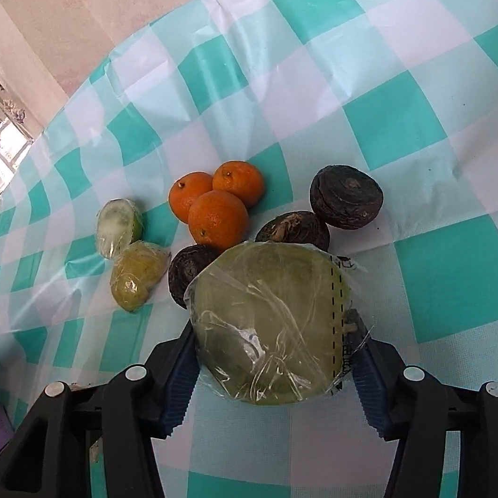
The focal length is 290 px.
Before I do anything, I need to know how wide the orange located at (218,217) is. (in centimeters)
It measures about 4.0 cm.
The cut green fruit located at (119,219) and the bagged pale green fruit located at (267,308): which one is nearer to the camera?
Looks like the bagged pale green fruit.
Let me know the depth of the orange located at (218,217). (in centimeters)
17.7 cm from the camera.
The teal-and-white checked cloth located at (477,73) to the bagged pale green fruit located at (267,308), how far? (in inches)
The distance is about 7.3 in.
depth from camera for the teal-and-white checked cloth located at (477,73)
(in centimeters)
Around 12.4 cm.
